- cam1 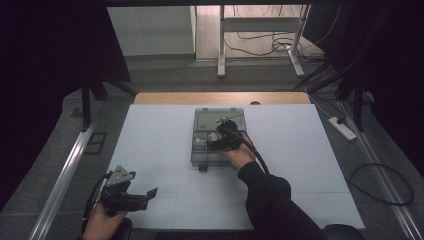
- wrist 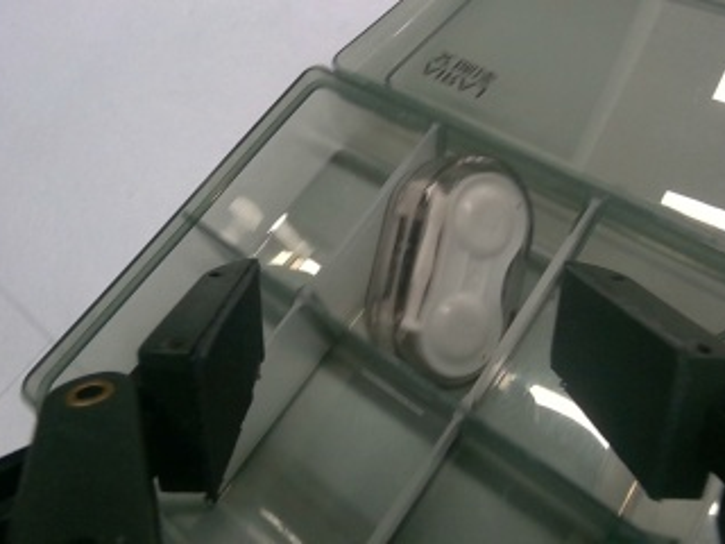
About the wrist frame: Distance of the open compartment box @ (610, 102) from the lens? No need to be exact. 180 millimetres
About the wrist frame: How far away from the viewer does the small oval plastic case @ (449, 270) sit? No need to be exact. 132 millimetres
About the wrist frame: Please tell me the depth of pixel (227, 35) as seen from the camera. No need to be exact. 232 millimetres
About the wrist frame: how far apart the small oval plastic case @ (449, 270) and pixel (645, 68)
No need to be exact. 124 millimetres
